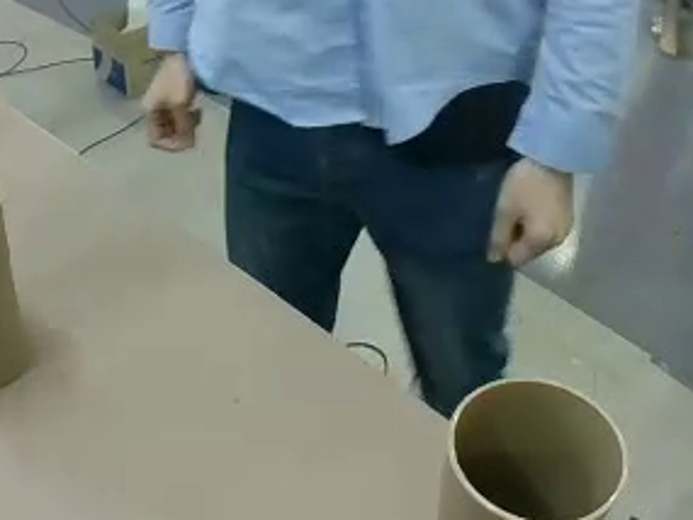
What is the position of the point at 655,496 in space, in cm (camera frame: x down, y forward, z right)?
(40.7, 149.7, 56.7)

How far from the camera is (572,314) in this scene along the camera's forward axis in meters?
1.829

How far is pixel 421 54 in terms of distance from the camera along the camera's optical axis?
0.725 meters

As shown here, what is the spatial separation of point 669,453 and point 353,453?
1201 mm

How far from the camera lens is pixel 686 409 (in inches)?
64.54

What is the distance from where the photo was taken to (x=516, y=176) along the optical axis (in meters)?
0.726

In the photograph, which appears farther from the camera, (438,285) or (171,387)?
(438,285)

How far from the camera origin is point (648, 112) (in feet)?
7.741

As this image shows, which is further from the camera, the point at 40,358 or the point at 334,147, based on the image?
the point at 334,147

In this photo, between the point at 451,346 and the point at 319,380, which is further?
the point at 451,346

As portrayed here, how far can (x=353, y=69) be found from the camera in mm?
763

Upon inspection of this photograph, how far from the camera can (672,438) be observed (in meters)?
1.589

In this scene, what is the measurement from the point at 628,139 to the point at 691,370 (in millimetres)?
780

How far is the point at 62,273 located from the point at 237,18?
272 mm

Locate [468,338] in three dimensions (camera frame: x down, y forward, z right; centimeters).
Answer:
(8.3, 95.4, 13.3)

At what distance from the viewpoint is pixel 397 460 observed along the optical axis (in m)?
0.547

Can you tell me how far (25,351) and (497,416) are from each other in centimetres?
36.1

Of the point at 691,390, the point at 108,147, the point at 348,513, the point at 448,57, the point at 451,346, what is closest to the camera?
the point at 348,513

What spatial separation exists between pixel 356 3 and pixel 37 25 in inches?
99.61

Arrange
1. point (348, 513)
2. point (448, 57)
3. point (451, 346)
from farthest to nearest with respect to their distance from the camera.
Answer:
point (451, 346)
point (448, 57)
point (348, 513)

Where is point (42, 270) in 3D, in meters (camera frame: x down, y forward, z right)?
(0.006, 0.699, -0.248)

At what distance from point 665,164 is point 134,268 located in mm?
1827

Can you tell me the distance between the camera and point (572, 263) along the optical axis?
1.956m
